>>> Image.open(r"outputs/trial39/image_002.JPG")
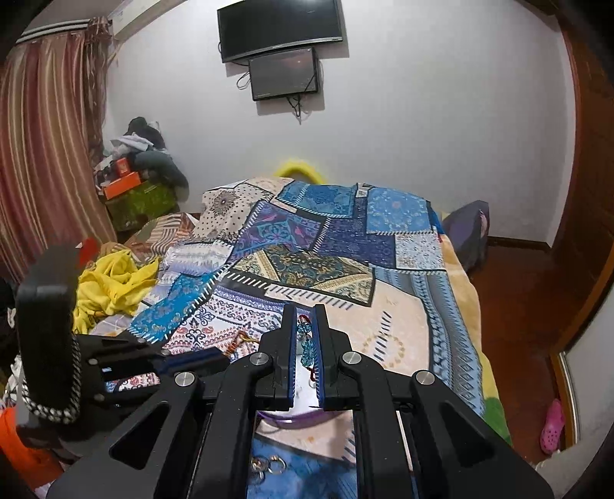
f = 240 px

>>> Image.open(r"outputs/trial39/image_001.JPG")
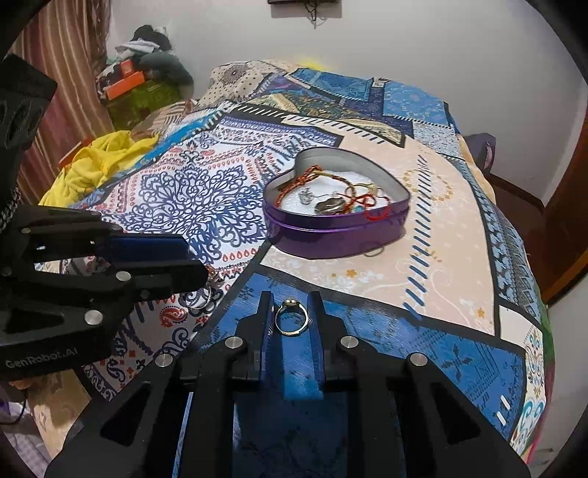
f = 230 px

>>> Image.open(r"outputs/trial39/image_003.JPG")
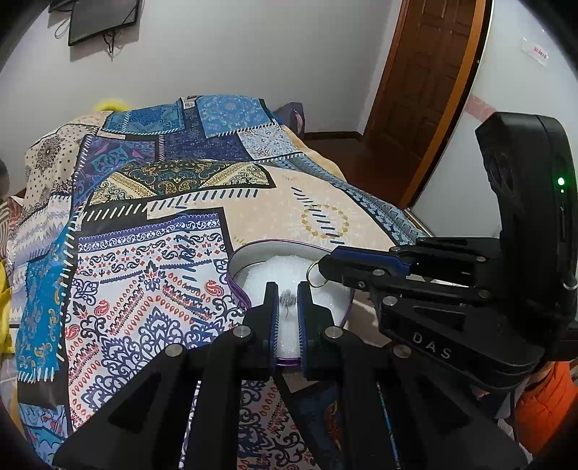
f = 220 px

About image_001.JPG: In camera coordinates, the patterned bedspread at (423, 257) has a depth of 13.4 centimetres.
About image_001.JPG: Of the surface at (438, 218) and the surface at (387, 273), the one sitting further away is the surface at (438, 218).
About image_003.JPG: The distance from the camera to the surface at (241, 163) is 31.0 centimetres.
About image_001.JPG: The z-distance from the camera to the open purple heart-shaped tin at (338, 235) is 13.1 centimetres.
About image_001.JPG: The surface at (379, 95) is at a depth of 52.9 centimetres.
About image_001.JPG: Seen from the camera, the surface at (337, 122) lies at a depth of 25.8 centimetres.
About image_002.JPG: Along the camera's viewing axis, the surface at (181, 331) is 29.2 centimetres out.
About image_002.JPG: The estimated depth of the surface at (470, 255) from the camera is 106.4 centimetres.
